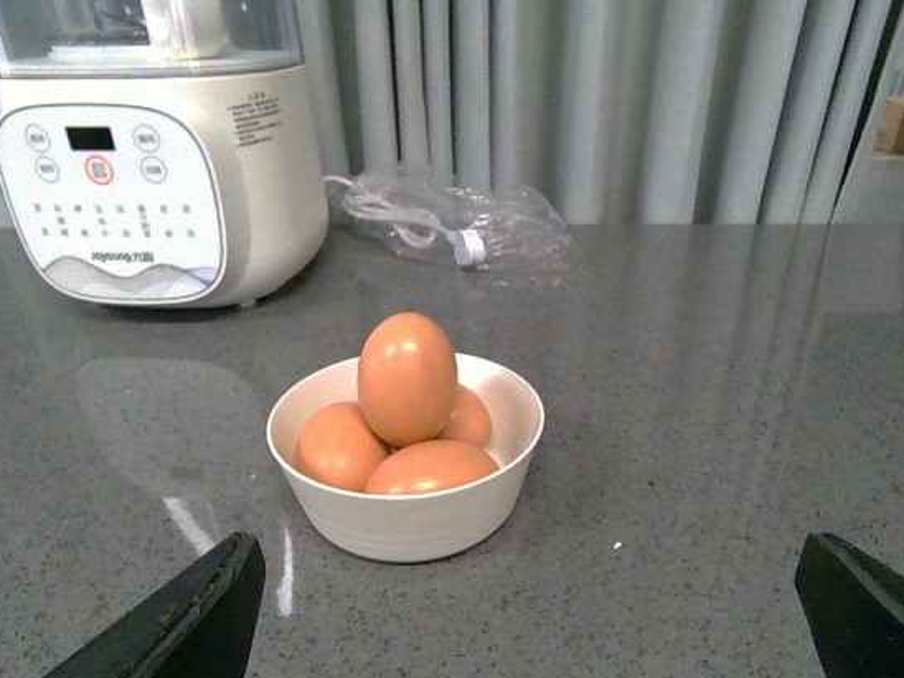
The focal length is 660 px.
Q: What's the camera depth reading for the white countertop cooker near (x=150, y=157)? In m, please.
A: ~0.415 m
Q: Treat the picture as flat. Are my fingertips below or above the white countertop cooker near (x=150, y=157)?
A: below
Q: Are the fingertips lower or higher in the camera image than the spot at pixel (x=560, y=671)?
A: higher
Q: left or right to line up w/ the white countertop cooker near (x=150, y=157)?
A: left
